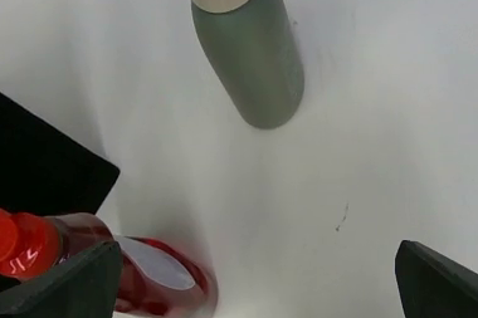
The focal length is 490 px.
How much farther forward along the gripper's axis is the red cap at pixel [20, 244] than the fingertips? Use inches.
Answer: 1.6 in
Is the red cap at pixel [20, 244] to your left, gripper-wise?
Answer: yep
